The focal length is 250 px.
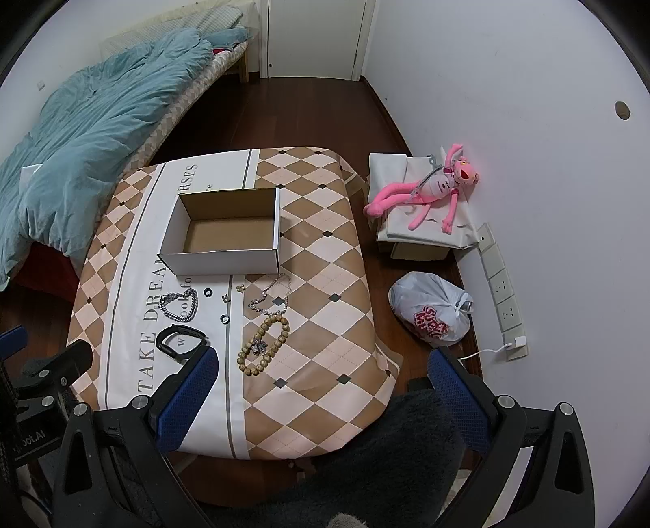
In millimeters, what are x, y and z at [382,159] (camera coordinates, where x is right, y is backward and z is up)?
(238, -903, 468)

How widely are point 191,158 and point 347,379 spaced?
1.890ft

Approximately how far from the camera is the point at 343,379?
30.9cm

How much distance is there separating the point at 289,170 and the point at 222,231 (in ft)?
0.655

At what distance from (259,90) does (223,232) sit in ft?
6.186

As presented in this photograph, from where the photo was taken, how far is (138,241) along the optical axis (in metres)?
0.382

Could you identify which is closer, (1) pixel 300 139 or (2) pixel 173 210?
(2) pixel 173 210

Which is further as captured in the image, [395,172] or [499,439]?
[395,172]

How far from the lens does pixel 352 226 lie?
1.435 ft

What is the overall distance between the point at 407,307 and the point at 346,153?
91.2 cm

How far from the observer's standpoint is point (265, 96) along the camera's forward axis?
1514mm

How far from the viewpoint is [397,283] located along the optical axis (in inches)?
32.59

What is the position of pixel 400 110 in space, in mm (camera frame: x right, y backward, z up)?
(461, -1209, 990)

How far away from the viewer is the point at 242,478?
540 mm

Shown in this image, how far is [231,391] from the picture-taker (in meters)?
0.297

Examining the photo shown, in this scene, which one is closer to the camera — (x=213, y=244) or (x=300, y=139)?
(x=213, y=244)

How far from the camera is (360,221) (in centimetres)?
100.0

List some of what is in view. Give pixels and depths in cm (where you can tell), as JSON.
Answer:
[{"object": "white plastic bag", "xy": [431, 313], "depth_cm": 66.7}, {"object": "black watch", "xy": [181, 340], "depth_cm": 31.9}, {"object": "silver chain bracelet", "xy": [178, 304]}, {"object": "small table", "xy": [325, 284], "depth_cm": 38.1}, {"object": "empty white cardboard box", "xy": [224, 231], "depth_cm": 40.8}, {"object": "silver necklace", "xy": [271, 296]}]
